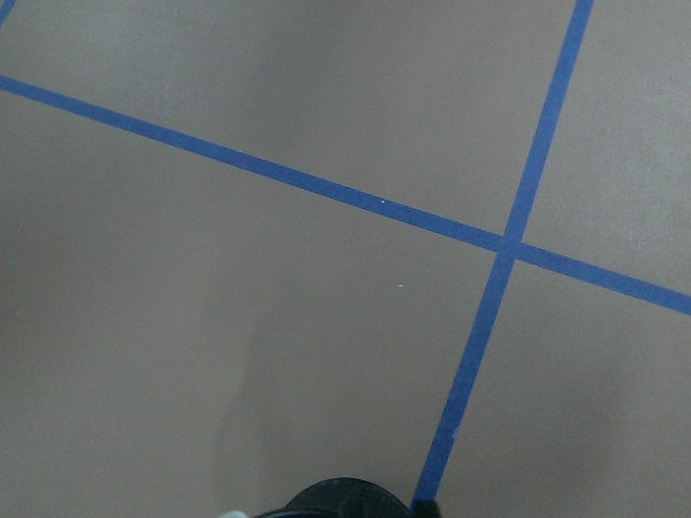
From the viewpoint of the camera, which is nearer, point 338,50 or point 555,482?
point 555,482

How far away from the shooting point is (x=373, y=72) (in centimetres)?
31.6

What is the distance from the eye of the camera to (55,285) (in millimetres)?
306

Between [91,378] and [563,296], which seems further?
[91,378]

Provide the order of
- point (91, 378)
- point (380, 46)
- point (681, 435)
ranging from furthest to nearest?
point (380, 46)
point (91, 378)
point (681, 435)

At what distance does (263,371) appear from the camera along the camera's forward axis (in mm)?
274

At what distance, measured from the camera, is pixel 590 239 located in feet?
0.88

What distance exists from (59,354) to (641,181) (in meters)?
0.35

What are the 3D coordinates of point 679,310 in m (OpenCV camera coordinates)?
(0.171, 0.027, 0.254)

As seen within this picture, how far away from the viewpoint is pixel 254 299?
0.937 feet

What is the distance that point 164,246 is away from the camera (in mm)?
303

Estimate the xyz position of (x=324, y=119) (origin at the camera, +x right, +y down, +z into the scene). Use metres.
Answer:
(-0.013, -0.086, 0.312)

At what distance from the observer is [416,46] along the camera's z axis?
317mm

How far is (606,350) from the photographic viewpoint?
0.830 ft

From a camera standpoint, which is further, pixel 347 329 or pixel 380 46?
pixel 380 46

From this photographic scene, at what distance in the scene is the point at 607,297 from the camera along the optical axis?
0.26 m

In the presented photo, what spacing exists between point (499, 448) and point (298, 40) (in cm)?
27.5

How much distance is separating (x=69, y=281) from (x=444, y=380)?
23.1 centimetres

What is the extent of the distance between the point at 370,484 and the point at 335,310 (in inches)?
3.58

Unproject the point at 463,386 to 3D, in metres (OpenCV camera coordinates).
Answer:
(0.061, 0.067, 0.258)

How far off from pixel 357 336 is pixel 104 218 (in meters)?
0.18

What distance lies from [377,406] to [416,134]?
0.16 metres

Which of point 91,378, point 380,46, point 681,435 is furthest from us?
point 380,46
